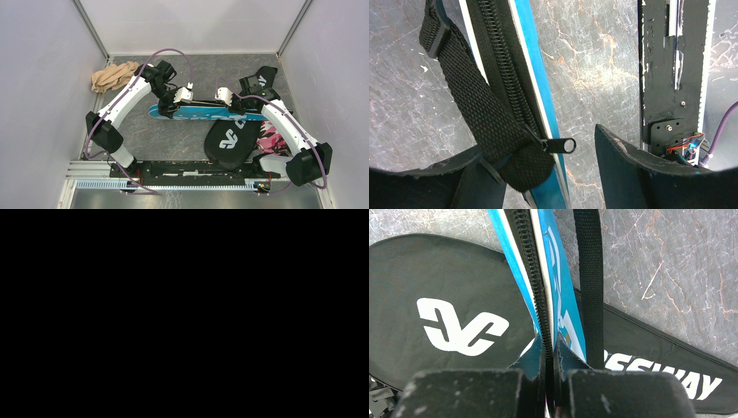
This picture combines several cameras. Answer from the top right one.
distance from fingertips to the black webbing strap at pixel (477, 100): 2.6 in
